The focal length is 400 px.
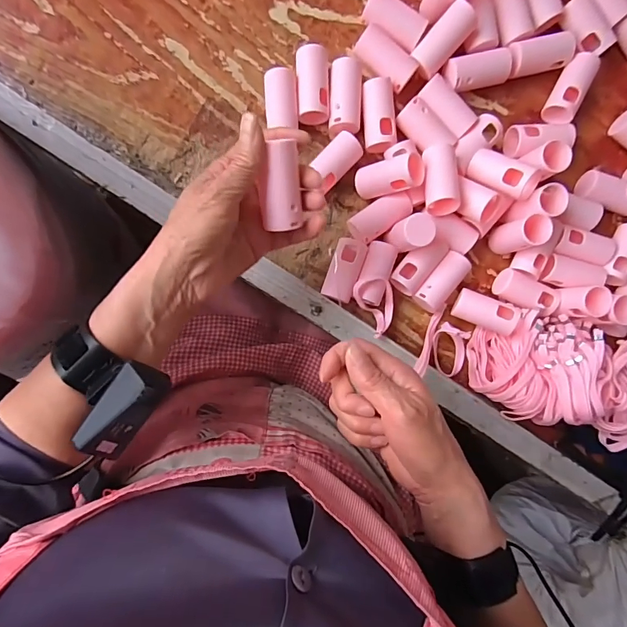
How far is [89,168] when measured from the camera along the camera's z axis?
379 millimetres

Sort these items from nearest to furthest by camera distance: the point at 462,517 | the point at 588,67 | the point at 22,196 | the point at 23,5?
the point at 462,517 → the point at 22,196 → the point at 23,5 → the point at 588,67

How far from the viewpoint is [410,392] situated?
28.1 cm

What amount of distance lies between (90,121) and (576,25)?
19.79 inches

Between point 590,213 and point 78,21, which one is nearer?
point 78,21

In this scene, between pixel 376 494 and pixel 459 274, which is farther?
pixel 459 274

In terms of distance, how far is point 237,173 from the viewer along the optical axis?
10.81 inches

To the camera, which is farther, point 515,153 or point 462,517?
point 515,153

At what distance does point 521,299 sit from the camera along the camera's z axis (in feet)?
1.447

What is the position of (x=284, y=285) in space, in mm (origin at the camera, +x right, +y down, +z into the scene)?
(-30, -26, 410)

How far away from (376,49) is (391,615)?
467 mm

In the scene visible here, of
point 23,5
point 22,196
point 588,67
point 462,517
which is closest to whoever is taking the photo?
point 462,517

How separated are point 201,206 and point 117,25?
0.276m

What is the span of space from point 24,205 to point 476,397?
18.62 inches

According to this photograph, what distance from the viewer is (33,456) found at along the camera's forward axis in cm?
25.9

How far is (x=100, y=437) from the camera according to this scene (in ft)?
0.814

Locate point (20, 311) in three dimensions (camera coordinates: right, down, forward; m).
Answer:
(-0.263, 0.000, 0.352)

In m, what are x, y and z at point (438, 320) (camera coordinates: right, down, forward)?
(0.136, 0.011, 0.446)

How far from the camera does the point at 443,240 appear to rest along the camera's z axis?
422 millimetres

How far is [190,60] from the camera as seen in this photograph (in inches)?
16.35

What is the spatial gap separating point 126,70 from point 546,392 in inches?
20.82

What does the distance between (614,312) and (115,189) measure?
503 millimetres

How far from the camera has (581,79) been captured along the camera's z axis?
1.452 feet
